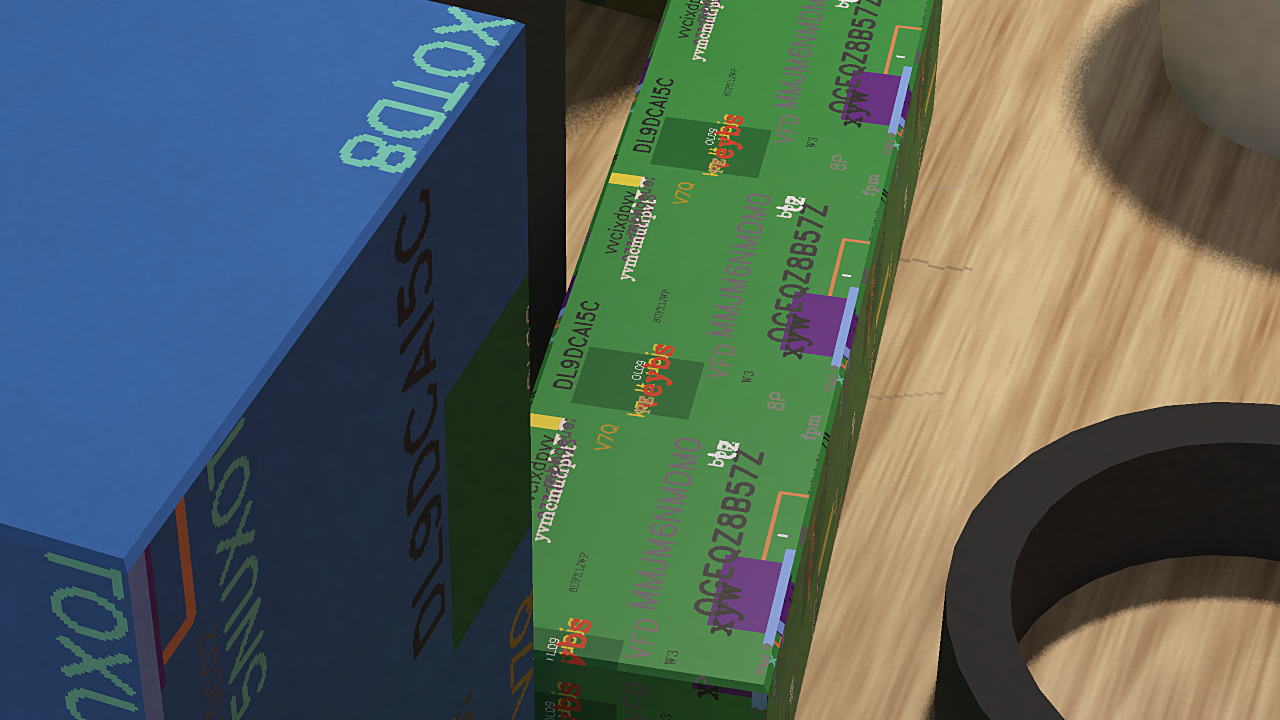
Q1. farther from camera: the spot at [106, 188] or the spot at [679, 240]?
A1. The spot at [679, 240]

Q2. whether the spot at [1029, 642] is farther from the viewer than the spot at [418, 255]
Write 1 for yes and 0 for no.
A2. 1

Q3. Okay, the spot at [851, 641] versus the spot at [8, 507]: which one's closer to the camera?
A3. The spot at [8, 507]

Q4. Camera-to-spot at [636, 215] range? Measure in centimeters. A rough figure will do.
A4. 53 centimetres

